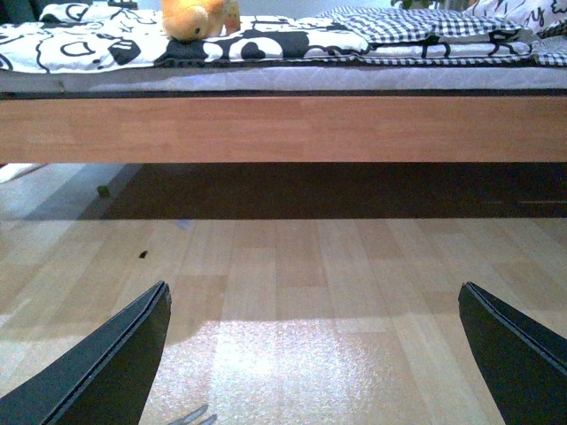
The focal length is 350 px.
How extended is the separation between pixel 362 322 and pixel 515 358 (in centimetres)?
74.7

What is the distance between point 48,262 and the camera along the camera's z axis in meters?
0.957

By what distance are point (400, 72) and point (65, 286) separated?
982 millimetres

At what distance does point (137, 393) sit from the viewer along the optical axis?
84mm

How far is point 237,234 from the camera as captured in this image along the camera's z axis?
107.5 centimetres

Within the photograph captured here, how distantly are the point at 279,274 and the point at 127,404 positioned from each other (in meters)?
0.861

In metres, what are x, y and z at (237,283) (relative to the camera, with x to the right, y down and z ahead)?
(-0.117, 0.174, 0.901)

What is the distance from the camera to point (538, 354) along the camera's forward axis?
0.074 metres

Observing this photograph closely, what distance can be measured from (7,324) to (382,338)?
0.822m

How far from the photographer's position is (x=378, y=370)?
672 millimetres

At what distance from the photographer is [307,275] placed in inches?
36.58

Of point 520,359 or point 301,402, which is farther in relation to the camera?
point 301,402

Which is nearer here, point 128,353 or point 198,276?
point 128,353

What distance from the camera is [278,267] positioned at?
0.956 metres

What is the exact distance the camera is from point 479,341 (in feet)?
0.300

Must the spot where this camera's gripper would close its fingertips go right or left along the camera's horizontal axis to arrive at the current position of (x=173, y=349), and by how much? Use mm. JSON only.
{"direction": "left", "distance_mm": 234}

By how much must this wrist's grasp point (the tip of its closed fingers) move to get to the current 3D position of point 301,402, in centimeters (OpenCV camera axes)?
(2.4, 30.8, 51.9)

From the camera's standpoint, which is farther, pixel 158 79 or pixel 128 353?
pixel 158 79

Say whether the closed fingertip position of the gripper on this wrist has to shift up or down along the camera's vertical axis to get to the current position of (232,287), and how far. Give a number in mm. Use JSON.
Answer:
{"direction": "down", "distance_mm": 158}

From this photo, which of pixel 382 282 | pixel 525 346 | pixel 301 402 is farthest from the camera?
pixel 382 282

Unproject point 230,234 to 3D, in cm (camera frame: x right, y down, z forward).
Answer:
(-16.0, 5.6, 107.5)

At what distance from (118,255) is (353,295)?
65.5 cm

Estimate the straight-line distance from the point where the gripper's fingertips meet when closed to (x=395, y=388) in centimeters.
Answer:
64.0

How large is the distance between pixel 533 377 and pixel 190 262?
95.1cm

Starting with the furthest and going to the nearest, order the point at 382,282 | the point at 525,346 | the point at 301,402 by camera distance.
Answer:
the point at 382,282 → the point at 301,402 → the point at 525,346

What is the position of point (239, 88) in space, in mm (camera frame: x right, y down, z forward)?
(-106, -306, 848)

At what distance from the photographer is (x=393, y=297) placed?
85.7 cm
